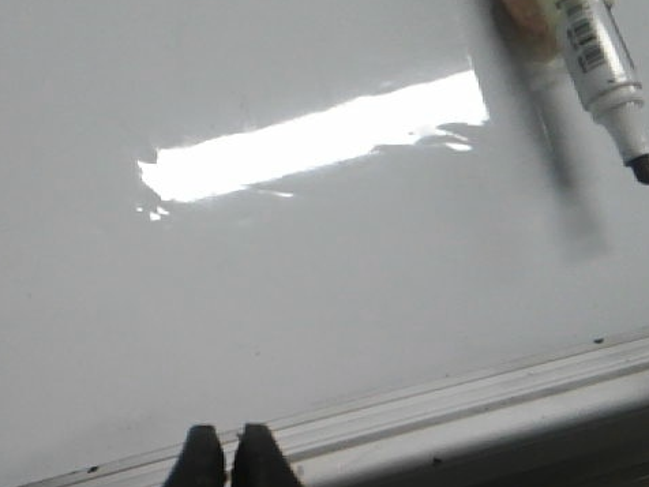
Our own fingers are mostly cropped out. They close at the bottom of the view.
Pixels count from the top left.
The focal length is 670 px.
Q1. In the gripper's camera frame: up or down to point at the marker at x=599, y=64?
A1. Up in the wrist-cam view.

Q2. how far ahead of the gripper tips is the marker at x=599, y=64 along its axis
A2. Something like 3.7 in.

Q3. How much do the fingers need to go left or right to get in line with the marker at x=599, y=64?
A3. 4.0 in right, roughly.

